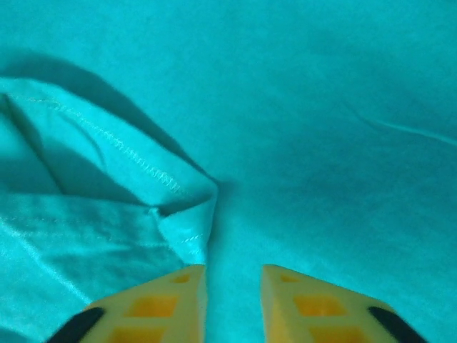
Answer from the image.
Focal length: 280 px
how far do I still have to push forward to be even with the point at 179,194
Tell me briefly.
5.1 cm.
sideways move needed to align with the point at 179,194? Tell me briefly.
2.6 cm left, more or less.
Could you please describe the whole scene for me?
Teal fabric fills the view, with a folded part showing stitched edges on the left and a mostly smooth stretch with a slight crease on the right. Two yellowish gripper fingers with orange-yellow openings reach in from the bottom edge.
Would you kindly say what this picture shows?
It shows a close-up of teal fabric with a folded, stitched edge, and a pair of yellowish gripper fingers in front of it.
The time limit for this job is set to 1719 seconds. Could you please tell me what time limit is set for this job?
1719 seconds
